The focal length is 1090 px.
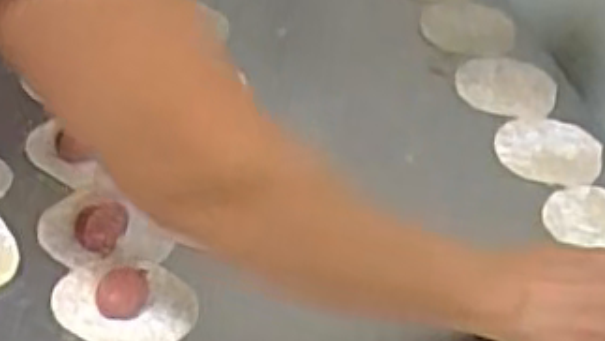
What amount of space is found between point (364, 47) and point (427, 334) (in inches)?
13.48

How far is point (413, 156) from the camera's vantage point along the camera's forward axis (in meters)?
0.86

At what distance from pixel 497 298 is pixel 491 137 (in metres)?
0.25

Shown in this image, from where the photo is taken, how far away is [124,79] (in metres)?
0.50

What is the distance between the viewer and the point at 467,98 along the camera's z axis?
91.7cm

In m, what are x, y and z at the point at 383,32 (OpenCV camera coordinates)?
(0.071, -0.122, 0.994)

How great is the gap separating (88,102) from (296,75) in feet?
1.36

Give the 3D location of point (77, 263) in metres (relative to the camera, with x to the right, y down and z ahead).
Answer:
(-0.147, 0.061, 0.707)

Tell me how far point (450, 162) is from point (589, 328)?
8.19 inches

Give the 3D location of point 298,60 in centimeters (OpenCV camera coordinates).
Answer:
(-0.4, -9.2, 92.9)

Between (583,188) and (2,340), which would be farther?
(583,188)

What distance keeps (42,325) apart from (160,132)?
0.686 ft

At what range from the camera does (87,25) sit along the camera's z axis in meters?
0.48

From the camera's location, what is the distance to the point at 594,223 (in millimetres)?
836

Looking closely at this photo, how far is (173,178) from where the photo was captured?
1.777ft

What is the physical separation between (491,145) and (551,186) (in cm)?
5.8

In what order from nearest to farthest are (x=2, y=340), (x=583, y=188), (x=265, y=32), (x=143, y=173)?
(x=143, y=173)
(x=2, y=340)
(x=583, y=188)
(x=265, y=32)

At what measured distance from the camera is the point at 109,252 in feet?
2.37

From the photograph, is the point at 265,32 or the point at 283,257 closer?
the point at 283,257

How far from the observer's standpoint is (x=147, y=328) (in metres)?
0.68

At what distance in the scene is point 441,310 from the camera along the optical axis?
2.179ft

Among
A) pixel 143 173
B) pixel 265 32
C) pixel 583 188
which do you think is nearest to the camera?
pixel 143 173
